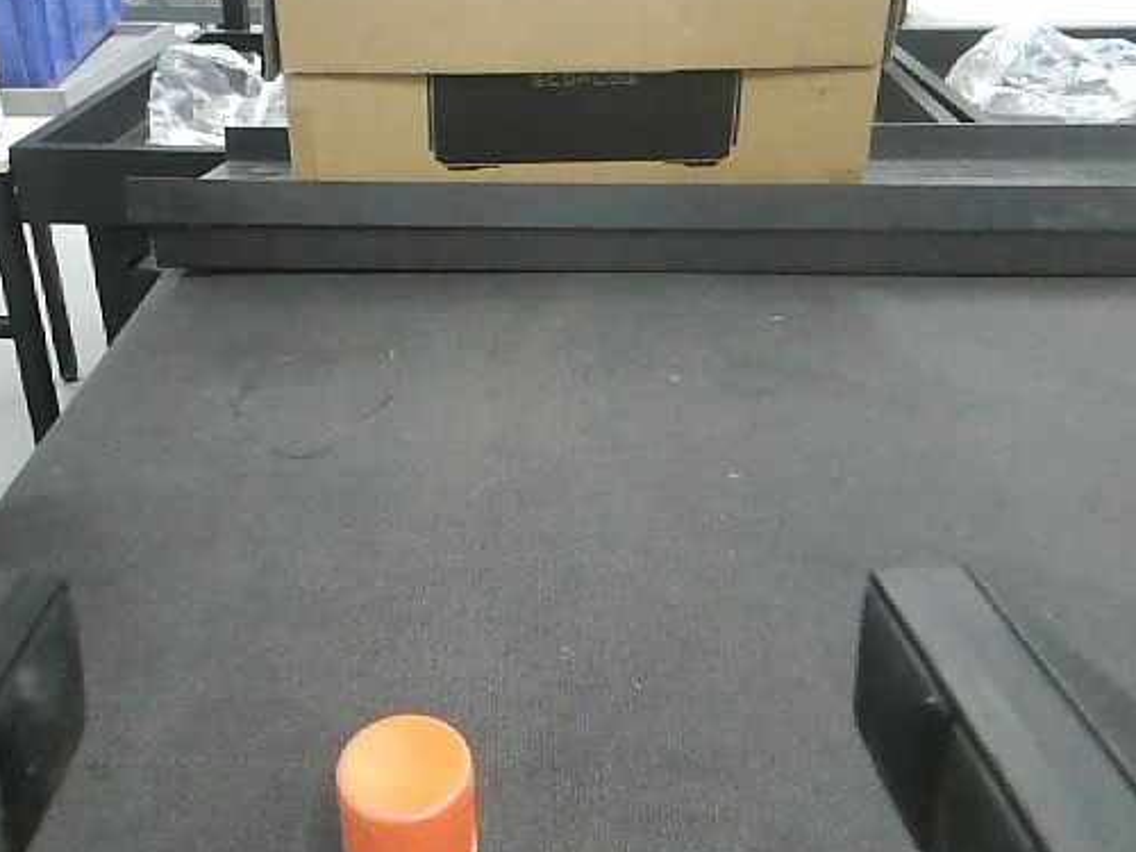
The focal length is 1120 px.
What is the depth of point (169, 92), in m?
1.578
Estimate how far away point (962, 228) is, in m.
0.882
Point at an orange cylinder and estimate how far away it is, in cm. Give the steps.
Pixel: (405, 771)
Edges: (342, 815), (476, 812)
Apparent span = sqrt((476 - 342)^2 + (815 - 812)^2) = 134 px
Physical span ≈ 4.2 cm
Distance from the camera = focal length * physical span / apparent span = 1120 * 4.2 / 134 = 35.1 cm
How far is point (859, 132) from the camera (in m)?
0.894
